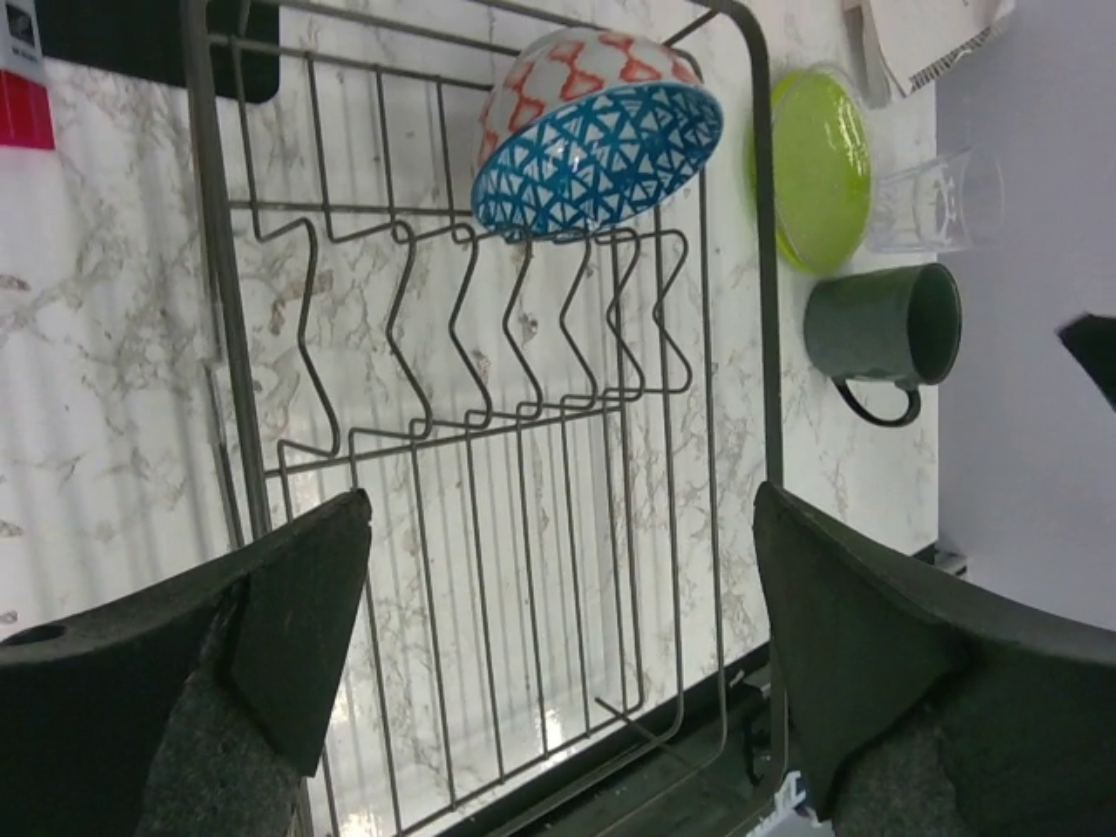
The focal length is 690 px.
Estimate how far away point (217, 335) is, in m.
0.289
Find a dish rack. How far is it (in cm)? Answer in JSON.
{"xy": [532, 475], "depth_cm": 39.5}
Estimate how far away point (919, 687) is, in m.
0.078
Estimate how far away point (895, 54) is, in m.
0.552
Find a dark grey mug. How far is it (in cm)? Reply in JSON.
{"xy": [884, 323], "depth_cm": 49.3}
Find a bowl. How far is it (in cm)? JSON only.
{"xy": [598, 122], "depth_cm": 34.1}
